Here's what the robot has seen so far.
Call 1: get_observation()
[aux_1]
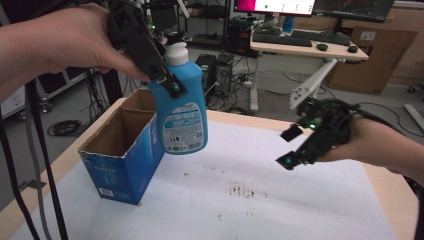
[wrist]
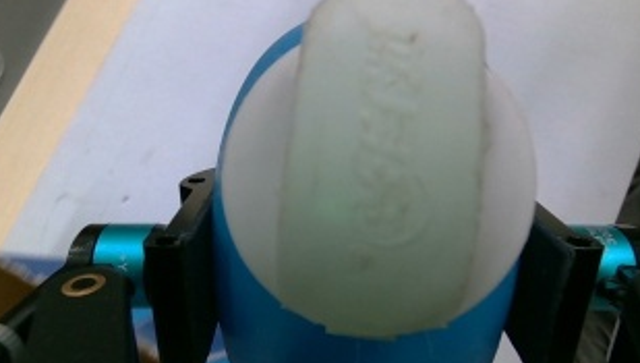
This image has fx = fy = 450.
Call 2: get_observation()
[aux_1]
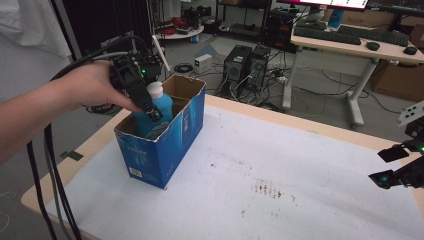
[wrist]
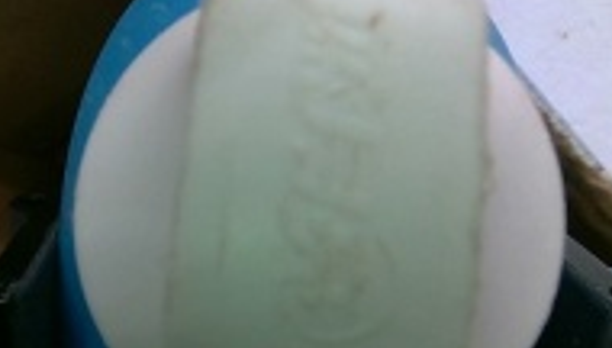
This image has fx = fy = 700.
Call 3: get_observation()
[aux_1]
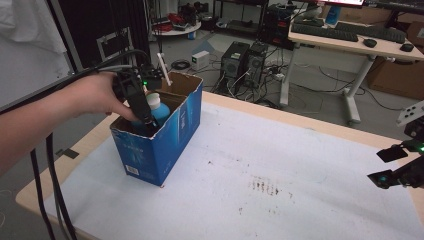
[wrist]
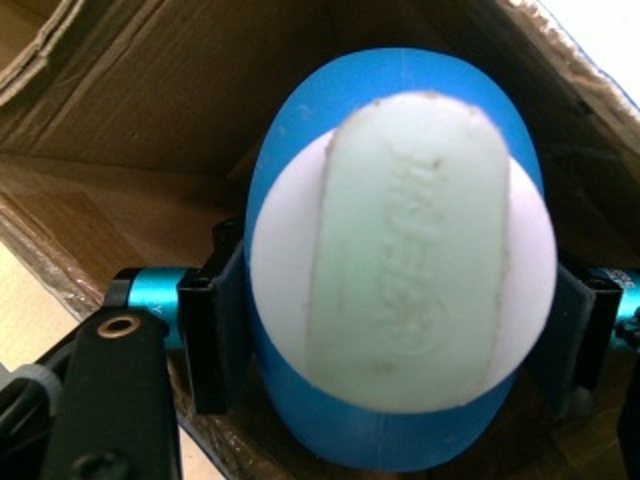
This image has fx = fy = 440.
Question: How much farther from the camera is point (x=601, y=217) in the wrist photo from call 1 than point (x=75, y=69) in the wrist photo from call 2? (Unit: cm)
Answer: 19.3 cm.

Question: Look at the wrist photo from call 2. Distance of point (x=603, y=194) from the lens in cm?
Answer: 9.6 cm.

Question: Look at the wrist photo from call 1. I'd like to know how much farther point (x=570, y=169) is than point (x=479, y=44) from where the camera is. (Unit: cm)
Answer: 33.7 cm.

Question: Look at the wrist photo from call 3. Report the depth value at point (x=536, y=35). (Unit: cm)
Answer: 7.0 cm.

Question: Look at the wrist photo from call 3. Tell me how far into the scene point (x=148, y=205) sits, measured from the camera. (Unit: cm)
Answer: 14.1 cm.

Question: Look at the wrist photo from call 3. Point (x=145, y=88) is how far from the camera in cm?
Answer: 12.1 cm.

